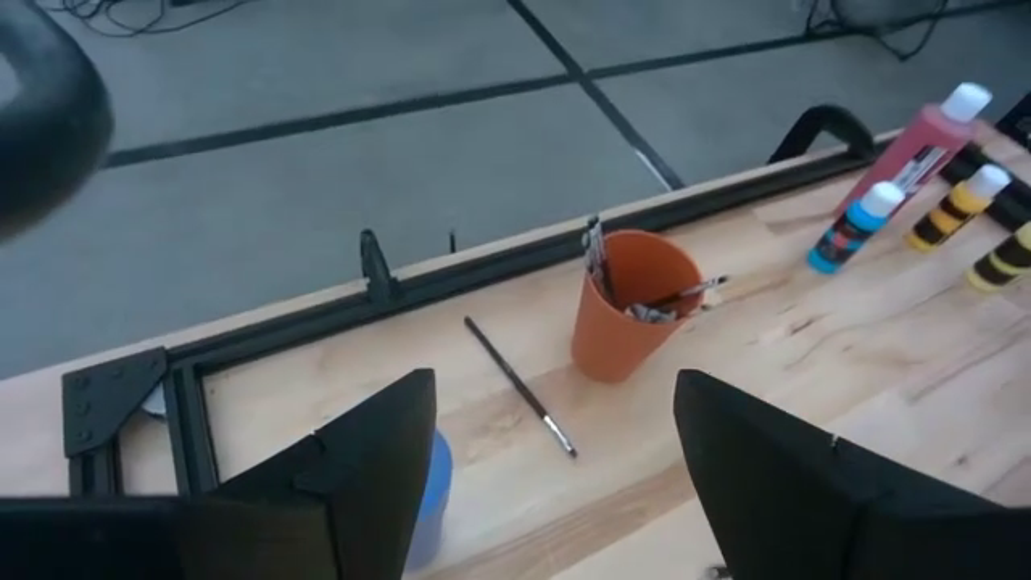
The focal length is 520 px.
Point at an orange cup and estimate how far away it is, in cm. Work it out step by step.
Position in the image: (653, 271)
Edge pixels: (597, 379), (667, 241)
Apparent size = √((667 − 597)² + (379 − 241)²) = 155 px
True size ≈ 11.9 cm
Distance = focal length × true size ÷ apparent size = 520 × 11.9 ÷ 155 = 39.9 cm
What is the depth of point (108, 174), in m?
1.603
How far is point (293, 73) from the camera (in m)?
2.030
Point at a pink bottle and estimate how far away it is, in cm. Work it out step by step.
Position in the image: (936, 136)
Edge pixels: (897, 138), (935, 175)
Apparent size = √((935 − 897)² + (175 − 138)²) = 53 px
True size ≈ 5.1 cm
Distance = focal length × true size ÷ apparent size = 520 × 5.1 ÷ 53 = 50.0 cm
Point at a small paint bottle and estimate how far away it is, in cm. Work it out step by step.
Position in the image: (864, 218)
Edge pixels: (813, 267), (895, 185)
Apparent size = √((895 − 813)² + (267 − 185)²) = 116 px
True size ≈ 10.4 cm
Distance = focal length × true size ÷ apparent size = 520 × 10.4 ÷ 116 = 46.6 cm
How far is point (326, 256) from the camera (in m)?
1.532
